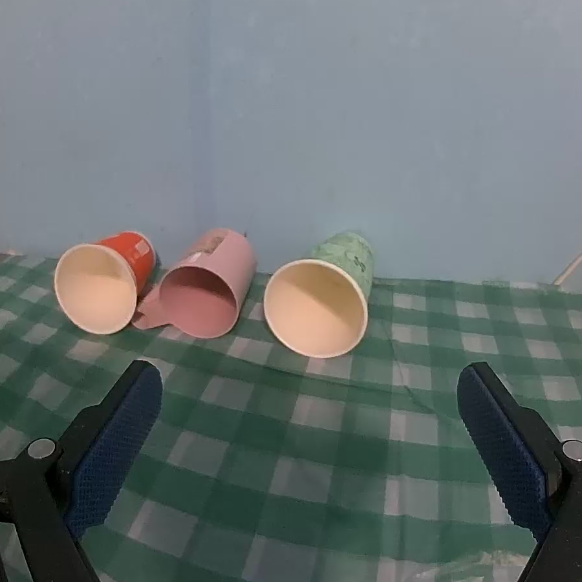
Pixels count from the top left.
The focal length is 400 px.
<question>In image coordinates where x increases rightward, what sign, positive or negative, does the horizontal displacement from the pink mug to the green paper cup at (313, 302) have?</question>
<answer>positive</answer>
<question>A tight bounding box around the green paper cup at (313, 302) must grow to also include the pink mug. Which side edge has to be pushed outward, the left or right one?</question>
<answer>left</answer>
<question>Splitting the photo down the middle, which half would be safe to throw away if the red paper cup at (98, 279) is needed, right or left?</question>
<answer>right</answer>
